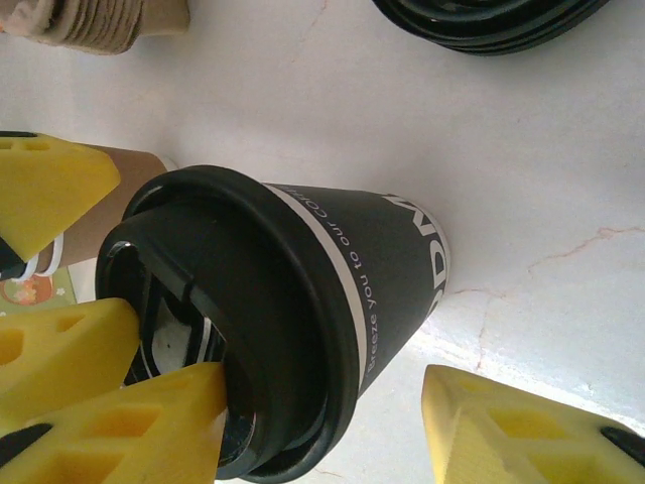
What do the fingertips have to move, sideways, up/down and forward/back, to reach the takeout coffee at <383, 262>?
Looks like 1.6 centimeters to the right, 1.7 centimeters up and 2.9 centimeters forward.

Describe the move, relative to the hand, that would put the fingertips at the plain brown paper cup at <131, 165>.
It needs 12.0 centimeters to the left, 0.5 centimeters up and 17.0 centimeters forward.

